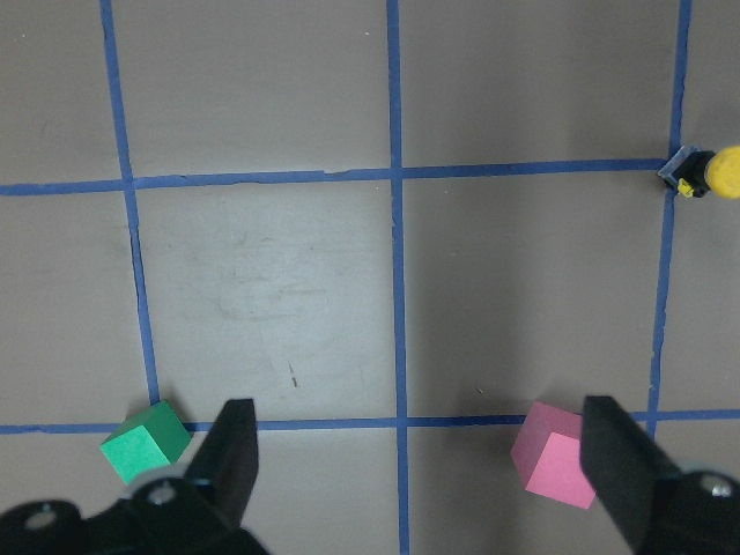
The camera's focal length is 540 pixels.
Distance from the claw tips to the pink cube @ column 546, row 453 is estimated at 34.9 centimeters.
